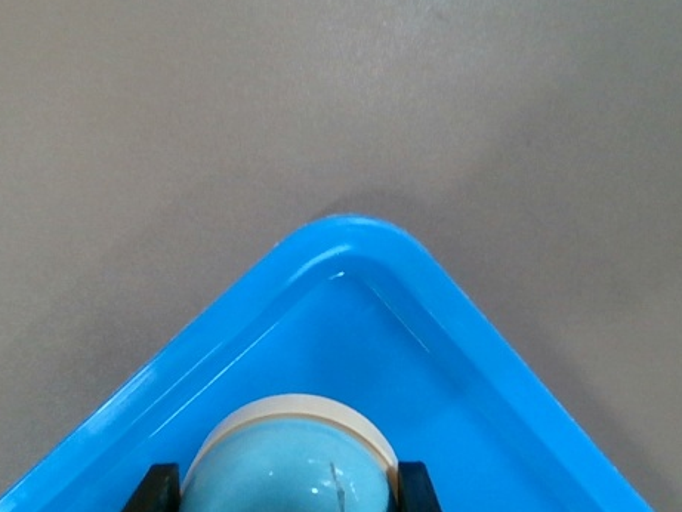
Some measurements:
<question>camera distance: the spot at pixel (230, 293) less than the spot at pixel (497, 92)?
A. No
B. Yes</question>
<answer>B</answer>
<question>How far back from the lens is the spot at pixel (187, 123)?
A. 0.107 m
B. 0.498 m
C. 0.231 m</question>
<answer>C</answer>
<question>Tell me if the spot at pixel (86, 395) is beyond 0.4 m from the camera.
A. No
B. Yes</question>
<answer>A</answer>
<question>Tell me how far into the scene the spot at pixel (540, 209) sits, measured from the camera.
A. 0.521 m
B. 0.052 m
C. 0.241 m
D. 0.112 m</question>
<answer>C</answer>
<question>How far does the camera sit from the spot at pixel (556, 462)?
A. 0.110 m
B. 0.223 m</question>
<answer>B</answer>
